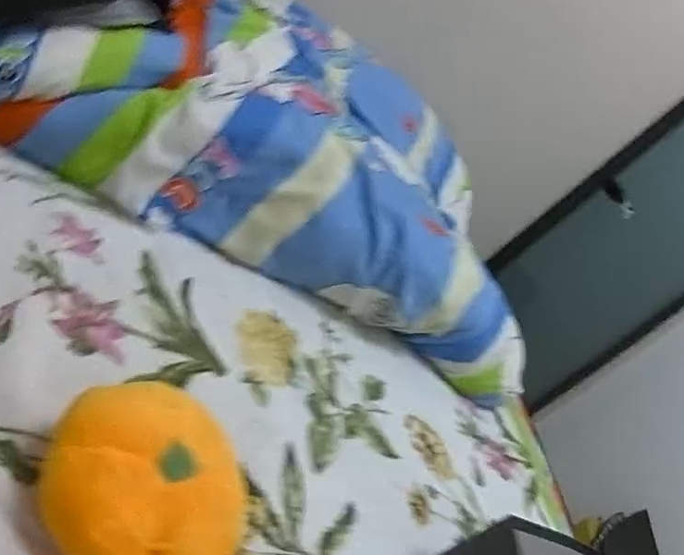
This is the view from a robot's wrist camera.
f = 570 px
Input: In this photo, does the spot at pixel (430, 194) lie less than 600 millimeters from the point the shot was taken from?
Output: no
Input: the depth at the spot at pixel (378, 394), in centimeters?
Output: about 67.5 centimeters
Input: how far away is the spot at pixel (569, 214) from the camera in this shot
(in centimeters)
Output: about 160.4 centimeters
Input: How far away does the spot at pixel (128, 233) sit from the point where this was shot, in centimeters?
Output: about 56.3 centimeters
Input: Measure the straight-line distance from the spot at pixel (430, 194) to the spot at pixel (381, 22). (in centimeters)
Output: about 39.6 centimeters
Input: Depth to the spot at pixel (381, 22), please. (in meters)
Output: about 1.149 meters
